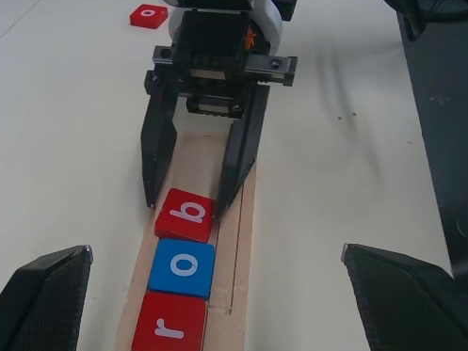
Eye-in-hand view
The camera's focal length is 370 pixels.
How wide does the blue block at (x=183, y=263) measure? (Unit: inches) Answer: 1.3
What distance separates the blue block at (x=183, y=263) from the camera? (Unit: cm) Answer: 20.3
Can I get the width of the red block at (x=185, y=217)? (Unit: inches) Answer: 1.3
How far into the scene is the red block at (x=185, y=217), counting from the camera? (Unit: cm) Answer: 21.8
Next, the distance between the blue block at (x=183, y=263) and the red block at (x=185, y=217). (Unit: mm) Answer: 30
